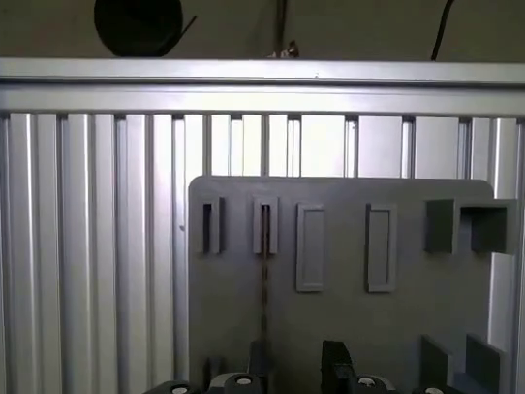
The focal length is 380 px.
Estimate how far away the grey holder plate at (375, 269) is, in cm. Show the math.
Real size ~ 20.6 cm
Edges: (189, 314), (487, 317)
Apparent size = sqrt((487 - 189)**2 + (317 - 314)**2) = 298 px
Distance from the camera = focal length * real size / apparent size = 380 * 20.6 / 298 = 26.3 cm
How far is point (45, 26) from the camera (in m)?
1.03
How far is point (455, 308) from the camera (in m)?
0.26
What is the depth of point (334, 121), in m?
0.26
